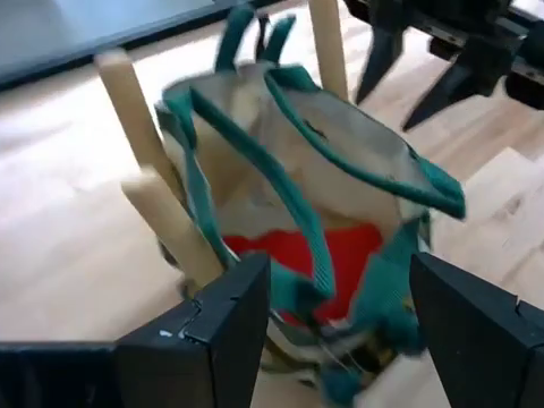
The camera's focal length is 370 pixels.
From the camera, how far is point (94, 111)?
about 430 mm
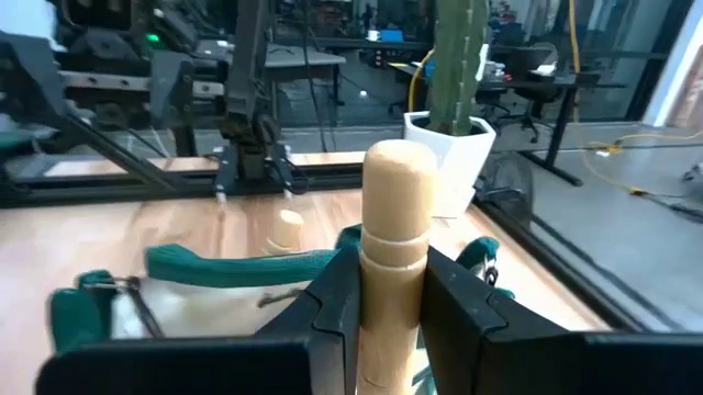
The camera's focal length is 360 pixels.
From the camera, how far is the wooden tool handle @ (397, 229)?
about 81 mm
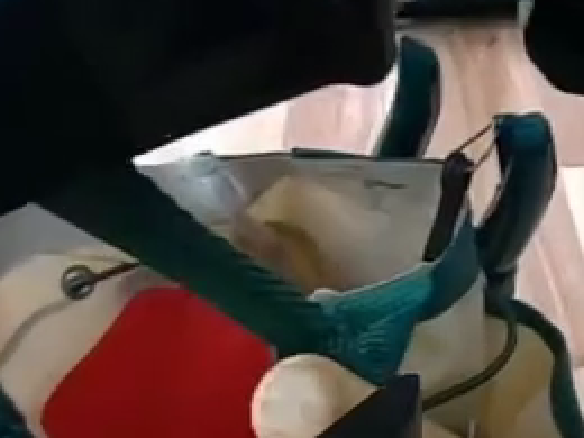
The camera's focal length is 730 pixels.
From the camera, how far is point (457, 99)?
about 481 mm
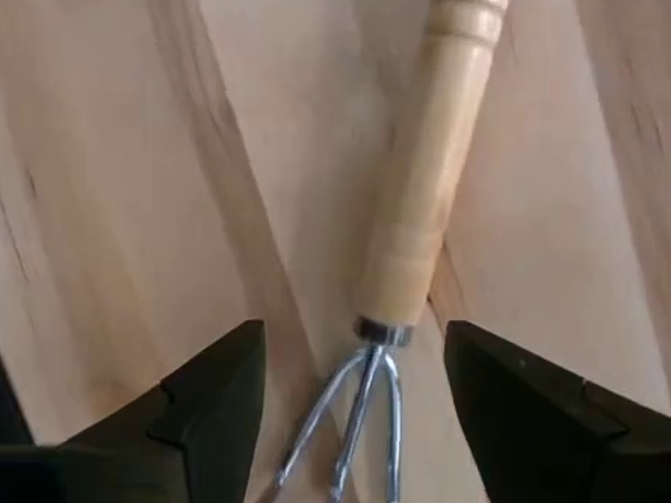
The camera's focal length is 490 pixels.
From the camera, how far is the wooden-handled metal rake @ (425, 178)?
about 119 mm
